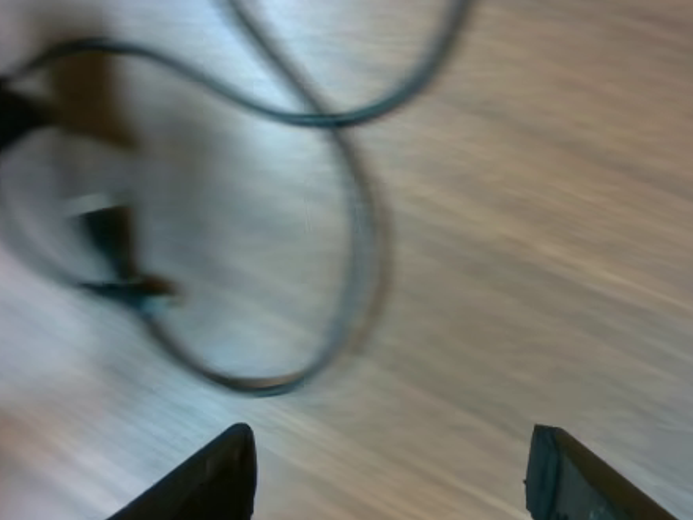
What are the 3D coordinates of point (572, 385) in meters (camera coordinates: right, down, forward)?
(0.107, 0.059, 0.231)

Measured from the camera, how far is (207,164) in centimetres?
28.9

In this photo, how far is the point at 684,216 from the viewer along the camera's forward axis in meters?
0.21

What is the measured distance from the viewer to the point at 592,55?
0.701 ft

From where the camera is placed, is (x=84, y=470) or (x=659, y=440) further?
(x=84, y=470)

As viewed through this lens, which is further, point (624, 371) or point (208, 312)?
point (208, 312)

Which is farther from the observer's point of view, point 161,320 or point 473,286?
point 161,320

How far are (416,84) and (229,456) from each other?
0.674 feet

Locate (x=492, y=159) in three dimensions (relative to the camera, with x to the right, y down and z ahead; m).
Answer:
(0.069, -0.047, 0.234)

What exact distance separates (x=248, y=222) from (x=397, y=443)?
142mm

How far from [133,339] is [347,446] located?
0.15 m

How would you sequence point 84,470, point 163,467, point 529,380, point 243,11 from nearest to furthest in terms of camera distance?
point 529,380 → point 243,11 → point 163,467 → point 84,470

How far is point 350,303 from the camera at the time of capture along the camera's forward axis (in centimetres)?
26.8

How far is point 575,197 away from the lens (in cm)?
22.2

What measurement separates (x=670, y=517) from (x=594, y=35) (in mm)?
214

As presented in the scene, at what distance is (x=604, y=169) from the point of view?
21.7cm

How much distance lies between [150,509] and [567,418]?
21.8 centimetres

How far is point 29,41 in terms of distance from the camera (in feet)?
1.06

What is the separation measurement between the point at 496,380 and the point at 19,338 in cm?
30.6

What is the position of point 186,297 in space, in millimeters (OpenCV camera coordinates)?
(-91, 21, 304)

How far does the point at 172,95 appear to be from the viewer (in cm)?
29.2

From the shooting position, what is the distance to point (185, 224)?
0.979 ft

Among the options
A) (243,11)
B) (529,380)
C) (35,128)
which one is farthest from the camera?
(35,128)
